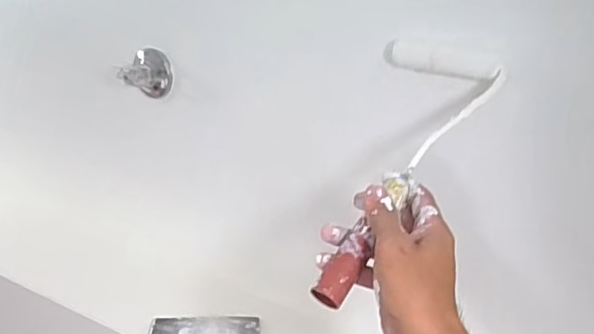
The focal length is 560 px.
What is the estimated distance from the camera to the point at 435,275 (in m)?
0.386

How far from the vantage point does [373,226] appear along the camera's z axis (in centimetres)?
43.2

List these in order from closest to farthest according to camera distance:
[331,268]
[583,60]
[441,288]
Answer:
[441,288]
[331,268]
[583,60]

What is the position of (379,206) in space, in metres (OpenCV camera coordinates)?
(0.064, 0.031, 0.434)

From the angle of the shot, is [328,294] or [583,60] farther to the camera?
[583,60]

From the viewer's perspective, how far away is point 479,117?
796mm

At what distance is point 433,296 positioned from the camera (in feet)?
1.234

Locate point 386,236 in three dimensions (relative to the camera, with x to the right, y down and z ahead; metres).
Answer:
(0.065, 0.050, 0.406)

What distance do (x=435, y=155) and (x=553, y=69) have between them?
0.203 metres

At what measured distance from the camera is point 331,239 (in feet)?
1.461

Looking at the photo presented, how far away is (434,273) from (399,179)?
10.8cm

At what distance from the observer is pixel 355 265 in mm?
429

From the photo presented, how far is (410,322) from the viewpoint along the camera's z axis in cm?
37.3

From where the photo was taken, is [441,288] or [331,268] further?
[331,268]

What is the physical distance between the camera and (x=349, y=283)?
42.7cm

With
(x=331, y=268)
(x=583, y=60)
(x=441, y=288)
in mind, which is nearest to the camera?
(x=441, y=288)

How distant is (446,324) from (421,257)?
0.048 m

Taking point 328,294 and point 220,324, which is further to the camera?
point 220,324

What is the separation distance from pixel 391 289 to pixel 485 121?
18.88 inches

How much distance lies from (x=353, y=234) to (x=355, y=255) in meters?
0.019

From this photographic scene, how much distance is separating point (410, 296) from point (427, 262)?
0.090 ft

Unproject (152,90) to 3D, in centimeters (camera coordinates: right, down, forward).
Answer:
(-21.1, -11.2, 83.2)

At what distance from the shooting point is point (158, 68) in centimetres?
80.4
